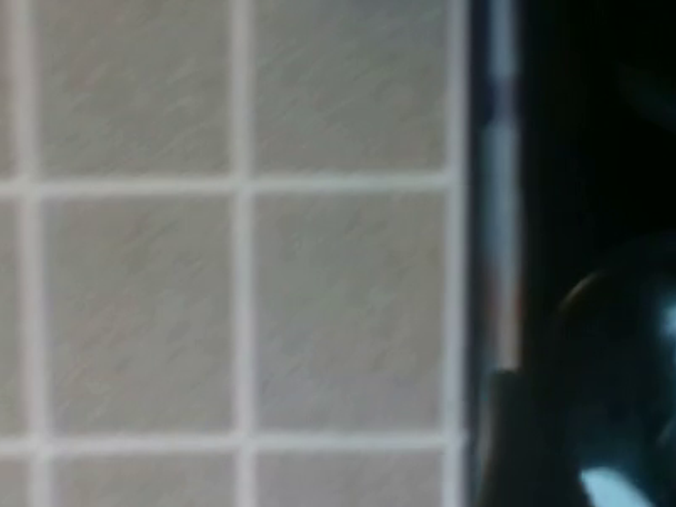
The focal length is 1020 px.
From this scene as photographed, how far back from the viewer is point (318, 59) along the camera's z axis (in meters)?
0.188

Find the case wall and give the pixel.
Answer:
(491, 90)

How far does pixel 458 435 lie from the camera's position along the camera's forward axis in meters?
0.199

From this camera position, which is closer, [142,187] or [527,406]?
[527,406]

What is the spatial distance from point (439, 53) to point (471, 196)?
0.089ft

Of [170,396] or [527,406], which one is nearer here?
[527,406]

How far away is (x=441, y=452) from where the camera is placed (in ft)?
0.655

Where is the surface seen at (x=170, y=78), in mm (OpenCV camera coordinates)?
(-31, -32, 189)

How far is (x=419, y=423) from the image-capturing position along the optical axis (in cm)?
19.9

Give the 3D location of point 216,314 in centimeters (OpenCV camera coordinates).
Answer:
(-2.3, 1.2, 19.6)

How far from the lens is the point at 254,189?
19.2 cm

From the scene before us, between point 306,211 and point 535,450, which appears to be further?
point 306,211

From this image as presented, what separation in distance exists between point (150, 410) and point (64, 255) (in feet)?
0.113

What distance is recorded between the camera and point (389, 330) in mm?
196

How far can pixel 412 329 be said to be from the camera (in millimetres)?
196

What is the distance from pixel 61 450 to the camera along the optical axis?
0.201m

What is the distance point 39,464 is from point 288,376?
5.2cm
